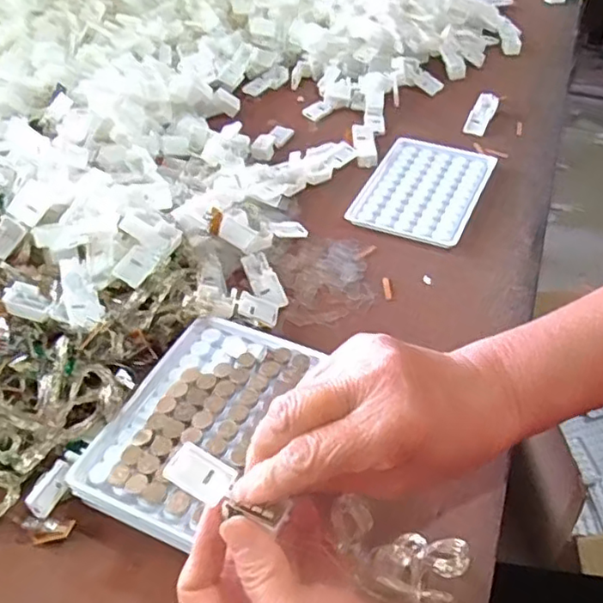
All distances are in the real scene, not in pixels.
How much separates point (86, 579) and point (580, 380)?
0.884ft

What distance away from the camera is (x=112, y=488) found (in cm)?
32.3

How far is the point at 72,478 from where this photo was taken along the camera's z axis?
33.3 centimetres

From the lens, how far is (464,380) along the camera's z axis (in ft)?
0.90

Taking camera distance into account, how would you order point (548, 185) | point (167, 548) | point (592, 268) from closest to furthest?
point (167, 548)
point (548, 185)
point (592, 268)

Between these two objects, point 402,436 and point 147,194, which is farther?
point 147,194

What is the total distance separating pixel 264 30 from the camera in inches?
26.86

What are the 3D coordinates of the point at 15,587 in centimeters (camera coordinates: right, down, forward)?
(-14.7, 14.8, 32.5)

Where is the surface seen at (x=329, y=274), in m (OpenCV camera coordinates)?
(0.022, -0.020, 0.461)

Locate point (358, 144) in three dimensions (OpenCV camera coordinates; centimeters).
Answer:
(5.3, -14.4, 56.6)

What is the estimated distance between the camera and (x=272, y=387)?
0.36 meters

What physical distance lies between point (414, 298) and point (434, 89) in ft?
1.01

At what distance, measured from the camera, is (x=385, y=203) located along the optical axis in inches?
20.08

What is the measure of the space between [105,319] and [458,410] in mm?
226

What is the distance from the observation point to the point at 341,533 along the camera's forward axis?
0.929 ft

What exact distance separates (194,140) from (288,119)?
101 mm

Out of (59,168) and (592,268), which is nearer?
(59,168)

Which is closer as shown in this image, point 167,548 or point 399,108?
point 167,548

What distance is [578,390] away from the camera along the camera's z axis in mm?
288

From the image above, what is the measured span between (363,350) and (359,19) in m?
0.51

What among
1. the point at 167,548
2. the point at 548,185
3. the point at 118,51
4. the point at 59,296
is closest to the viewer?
the point at 167,548

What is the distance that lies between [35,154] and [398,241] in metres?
0.29

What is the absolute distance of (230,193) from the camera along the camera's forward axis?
0.52 meters
